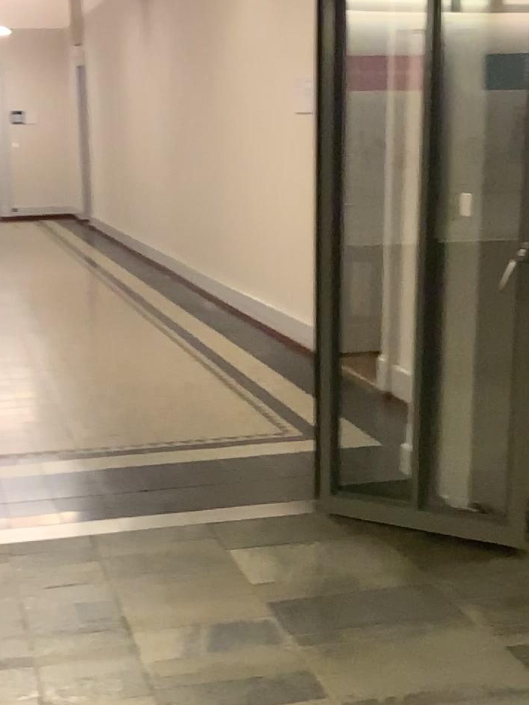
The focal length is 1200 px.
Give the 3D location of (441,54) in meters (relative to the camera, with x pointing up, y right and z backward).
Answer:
(1.02, 0.61, -4.28)

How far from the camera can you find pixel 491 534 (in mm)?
4374

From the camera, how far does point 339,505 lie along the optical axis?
4.59 meters

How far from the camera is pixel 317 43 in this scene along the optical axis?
435 centimetres

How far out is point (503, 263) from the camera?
454 centimetres

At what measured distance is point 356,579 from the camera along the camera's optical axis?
3.96 metres

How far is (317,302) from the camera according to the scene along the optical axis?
4.44 metres

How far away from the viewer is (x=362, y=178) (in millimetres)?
4853

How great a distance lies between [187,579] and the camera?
3.92 metres

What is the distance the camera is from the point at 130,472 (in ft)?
16.1
